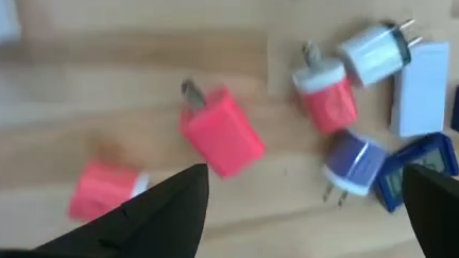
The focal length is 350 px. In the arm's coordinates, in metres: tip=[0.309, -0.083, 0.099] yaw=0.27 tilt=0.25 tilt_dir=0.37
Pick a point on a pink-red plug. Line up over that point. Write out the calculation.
Pink-red plug: pixel (222, 130)
Where the gripper would land: (249, 90)
Gap right in the image ≈ -0.020 m
Gap up in the image ≈ -0.012 m
Image right, in the arm's axes = (cos(yaw), sin(yaw)) = (cos(0.27), sin(0.27)) = (0.964, 0.267)
Image up, in the arm's axes = (-sin(yaw), cos(yaw)) = (-0.267, 0.964)
Move = gap right × image right + gap up × image up = -0.020 × (0.964, 0.267) + (-0.012) × (-0.267, 0.964) = (-0.016, -0.017) m
New position = tip + move = (0.309, -0.083) + (-0.016, -0.017) = (0.293, -0.100) m
Length of the move = √((-0.016)² + (-0.017)²) = 0.023 m
Already lined up (within 0.02 m)? 0.023 ≥ 0.02, so no
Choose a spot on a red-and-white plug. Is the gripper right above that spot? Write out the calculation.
Red-and-white plug: pixel (326, 101)
Where the gripper would land: (249, 90)
Gap right in the image ≈ 0.040 m
Gap up in the image ≈ -0.002 m
Image right, in the arm's axes = (cos(yaw), sin(yaw)) = (cos(0.27), sin(0.27)) = (0.964, 0.267)
Image up, in the arm's axes = (-sin(yaw), cos(yaw)) = (-0.267, 0.964)
Move = gap right × image right + gap up × image up = 0.040 × (0.964, 0.267) + (-0.002) × (-0.267, 0.964) = (0.039, 0.009) m
New position = tip + move = (0.309, -0.083) + (0.039, 0.009) = (0.348, -0.074) m
Length of the move = √(0.039² + 0.009²) = 0.040 m
Lined up (within 0.02 m)? 0.040 ≥ 0.02, so no
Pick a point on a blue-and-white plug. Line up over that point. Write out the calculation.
Blue-and-white plug: pixel (354, 160)
Where the gripper would land: (249, 90)
Gap right in the image ≈ 0.061 m
Gap up in the image ≈ -0.043 m
Image right, in the arm's axes = (cos(yaw), sin(yaw)) = (cos(0.27), sin(0.27)) = (0.964, 0.267)
Image up, in the arm's axes = (-sin(yaw), cos(yaw)) = (-0.267, 0.964)
Move = gap right × image right + gap up × image up = 0.061 × (0.964, 0.267) + (-0.043) × (-0.267, 0.964) = (0.070, -0.025) m
New position = tip + move = (0.309, -0.083) + (0.070, -0.025) = (0.379, -0.108) m
Length of the move = √(0.070² + (-0.025)²) = 0.074 m
Already lined up (within 0.02 m)? 0.074 ≥ 0.02, so no
